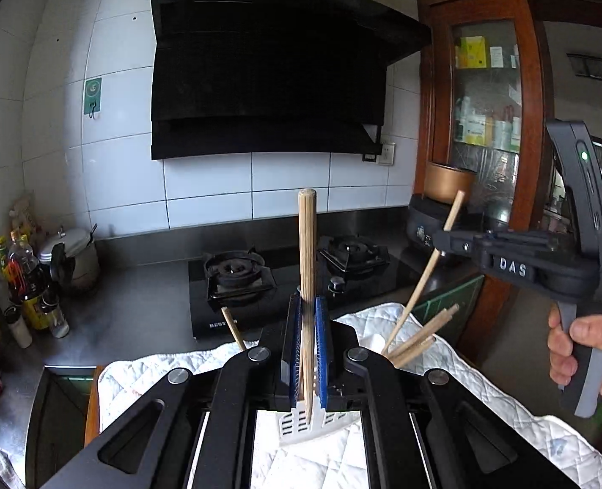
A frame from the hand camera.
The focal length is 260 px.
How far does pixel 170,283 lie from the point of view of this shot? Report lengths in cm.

Maybe 76.9 centimetres.

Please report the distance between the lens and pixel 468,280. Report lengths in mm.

Close to 868 millimetres.

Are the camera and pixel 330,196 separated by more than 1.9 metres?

no

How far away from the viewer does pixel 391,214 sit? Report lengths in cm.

It's 126.1 centimetres away.

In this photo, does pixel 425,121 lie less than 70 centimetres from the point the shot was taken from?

no

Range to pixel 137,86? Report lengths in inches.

Approximately 25.7 inches.

